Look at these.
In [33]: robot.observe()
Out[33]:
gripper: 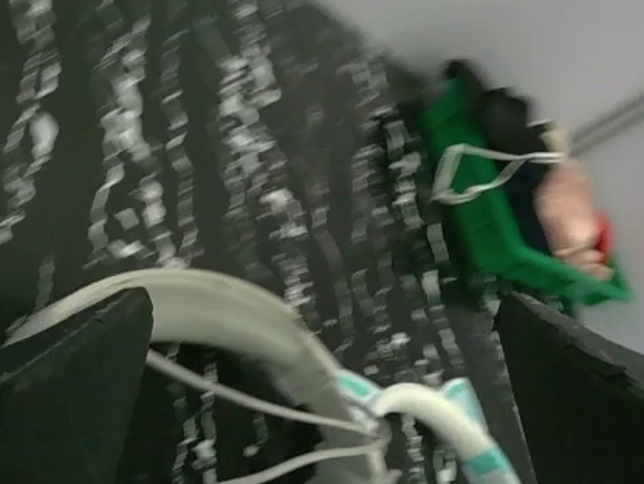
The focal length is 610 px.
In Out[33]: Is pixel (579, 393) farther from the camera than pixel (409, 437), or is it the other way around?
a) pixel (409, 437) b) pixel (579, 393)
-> a
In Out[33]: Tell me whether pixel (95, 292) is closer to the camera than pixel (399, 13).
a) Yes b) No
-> a
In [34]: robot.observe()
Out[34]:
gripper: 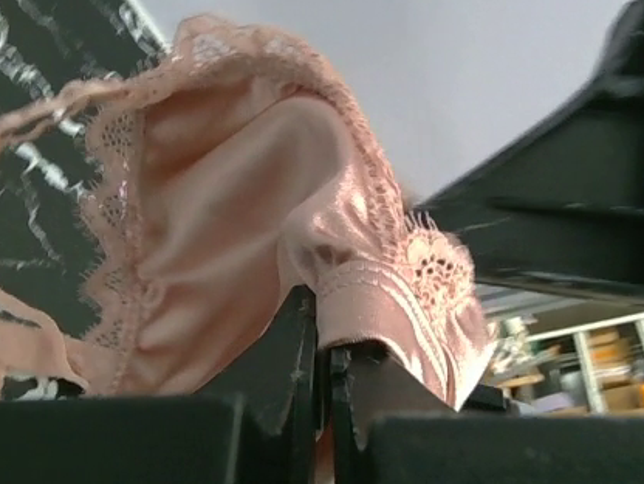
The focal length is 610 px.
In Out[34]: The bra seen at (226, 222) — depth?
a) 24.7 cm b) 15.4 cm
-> b
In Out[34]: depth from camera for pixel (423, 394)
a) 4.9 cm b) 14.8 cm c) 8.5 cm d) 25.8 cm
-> c
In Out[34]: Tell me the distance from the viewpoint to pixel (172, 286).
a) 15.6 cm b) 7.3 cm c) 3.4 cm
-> a
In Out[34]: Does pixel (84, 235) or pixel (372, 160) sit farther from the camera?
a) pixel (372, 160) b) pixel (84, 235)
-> b
